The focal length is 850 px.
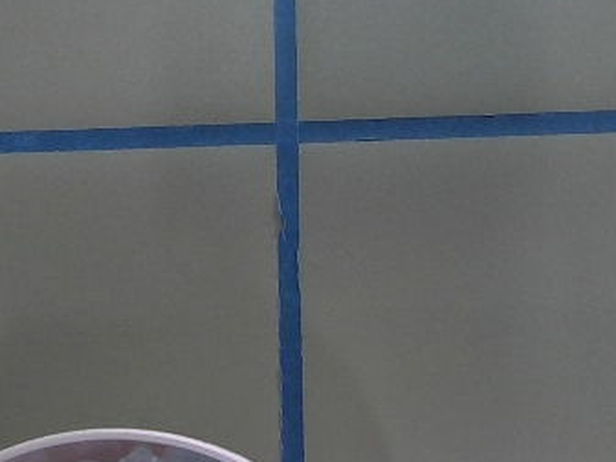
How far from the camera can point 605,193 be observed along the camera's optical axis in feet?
1.24

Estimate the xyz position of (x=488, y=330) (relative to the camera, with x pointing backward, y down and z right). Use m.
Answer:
(-0.376, 0.044, 0.079)

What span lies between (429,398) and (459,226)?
0.252ft

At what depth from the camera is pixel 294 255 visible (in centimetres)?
38.1

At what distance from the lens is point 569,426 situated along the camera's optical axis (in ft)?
1.22

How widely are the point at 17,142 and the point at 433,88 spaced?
0.633ft

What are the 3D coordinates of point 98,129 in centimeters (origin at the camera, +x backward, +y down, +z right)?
(-38.8, -4.7, -9.7)

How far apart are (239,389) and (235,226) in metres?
0.07

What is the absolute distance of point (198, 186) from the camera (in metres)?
0.38

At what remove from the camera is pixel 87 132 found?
38.8 centimetres

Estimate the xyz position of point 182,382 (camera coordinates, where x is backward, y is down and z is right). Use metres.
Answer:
(-0.378, 0.067, -0.056)

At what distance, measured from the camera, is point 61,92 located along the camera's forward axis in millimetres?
390

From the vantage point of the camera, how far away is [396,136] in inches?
15.09

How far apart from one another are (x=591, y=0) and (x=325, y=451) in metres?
0.23

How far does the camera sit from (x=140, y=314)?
38.1cm

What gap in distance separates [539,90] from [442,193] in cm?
6.4

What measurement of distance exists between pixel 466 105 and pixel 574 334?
0.11m

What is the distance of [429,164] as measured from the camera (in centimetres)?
38.2
